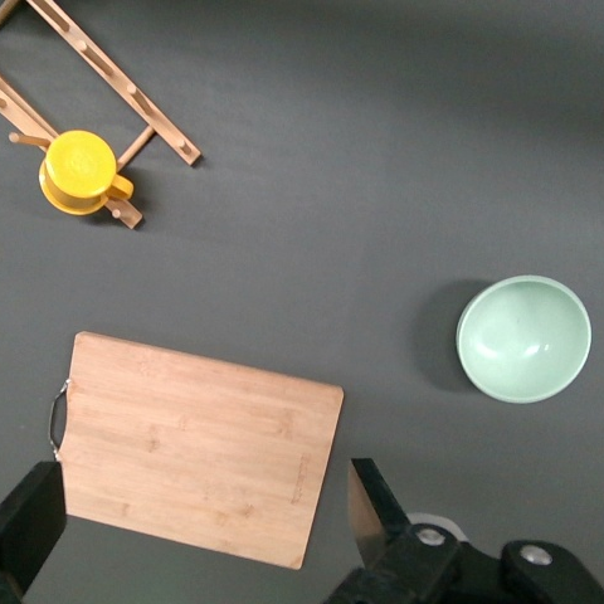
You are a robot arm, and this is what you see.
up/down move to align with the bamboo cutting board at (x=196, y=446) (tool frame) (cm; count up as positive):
-14.6
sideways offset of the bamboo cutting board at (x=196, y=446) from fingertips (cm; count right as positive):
-4.2
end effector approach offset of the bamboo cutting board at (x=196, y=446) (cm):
42.3
